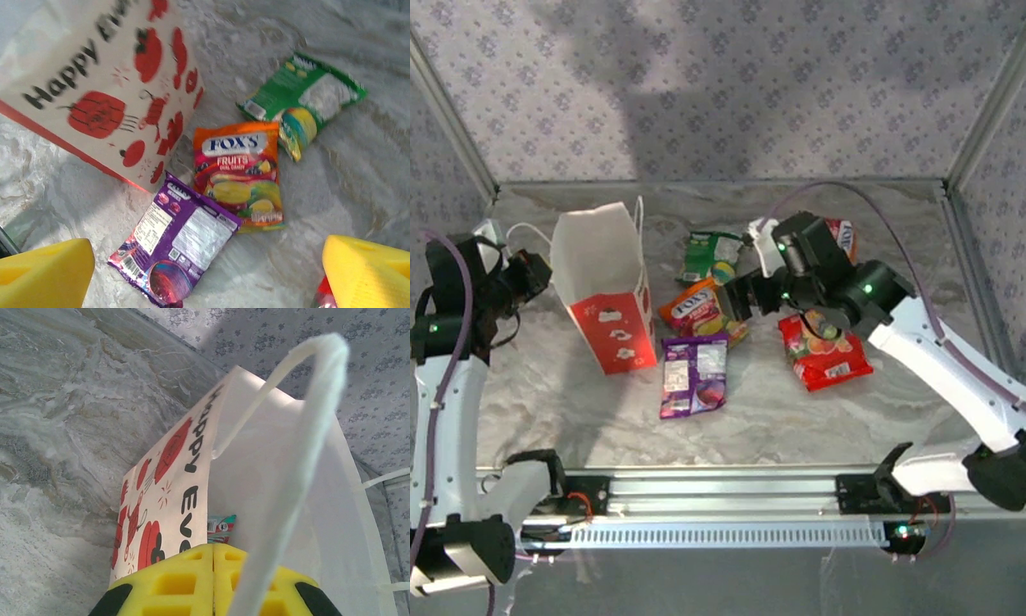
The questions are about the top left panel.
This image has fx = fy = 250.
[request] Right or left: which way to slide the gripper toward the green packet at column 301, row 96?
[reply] right
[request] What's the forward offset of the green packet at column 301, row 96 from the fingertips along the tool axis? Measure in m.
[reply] approx. 0.299m
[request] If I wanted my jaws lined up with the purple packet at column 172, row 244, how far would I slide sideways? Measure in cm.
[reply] 4.3cm to the left
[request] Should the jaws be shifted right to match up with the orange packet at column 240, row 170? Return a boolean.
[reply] true
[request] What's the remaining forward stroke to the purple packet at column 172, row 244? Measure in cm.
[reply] approx. 17.8cm
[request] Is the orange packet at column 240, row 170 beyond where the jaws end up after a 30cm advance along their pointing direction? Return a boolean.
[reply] false
